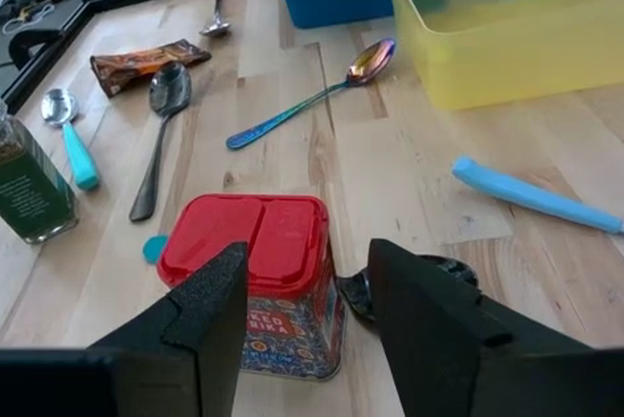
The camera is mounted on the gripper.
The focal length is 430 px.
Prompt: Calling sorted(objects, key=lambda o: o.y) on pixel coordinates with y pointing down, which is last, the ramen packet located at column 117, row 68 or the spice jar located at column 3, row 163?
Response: the spice jar

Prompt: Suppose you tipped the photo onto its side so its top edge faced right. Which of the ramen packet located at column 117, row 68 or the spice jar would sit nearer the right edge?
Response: the ramen packet

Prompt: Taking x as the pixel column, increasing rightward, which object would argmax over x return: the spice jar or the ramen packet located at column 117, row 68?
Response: the ramen packet

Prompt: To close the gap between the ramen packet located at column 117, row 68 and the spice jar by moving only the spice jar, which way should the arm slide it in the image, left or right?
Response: right

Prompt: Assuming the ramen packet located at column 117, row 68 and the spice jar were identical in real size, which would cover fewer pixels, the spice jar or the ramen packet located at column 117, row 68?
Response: the ramen packet

